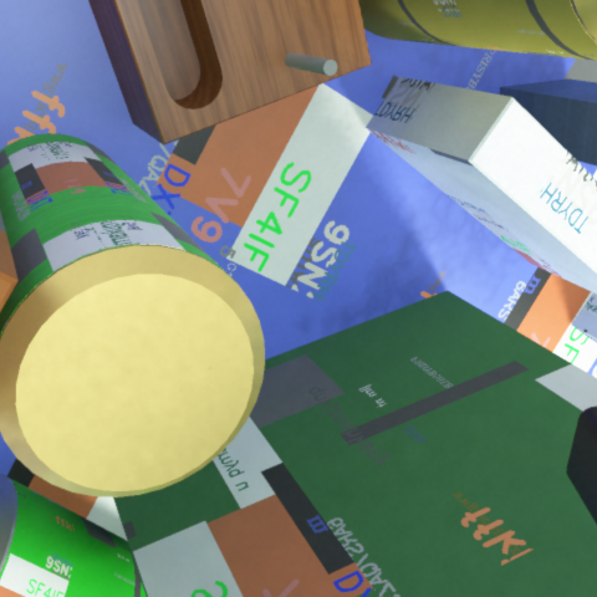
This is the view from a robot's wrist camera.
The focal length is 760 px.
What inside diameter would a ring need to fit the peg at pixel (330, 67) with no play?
approximately 0.4 cm
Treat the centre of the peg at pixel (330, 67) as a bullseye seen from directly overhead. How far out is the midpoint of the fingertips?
approximately 7.3 cm
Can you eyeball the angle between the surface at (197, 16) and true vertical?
approximately 0°
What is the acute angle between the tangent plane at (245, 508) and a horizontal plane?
approximately 90°
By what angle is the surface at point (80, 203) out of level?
approximately 90°
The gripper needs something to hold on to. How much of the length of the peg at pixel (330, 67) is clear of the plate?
approximately 2.7 cm
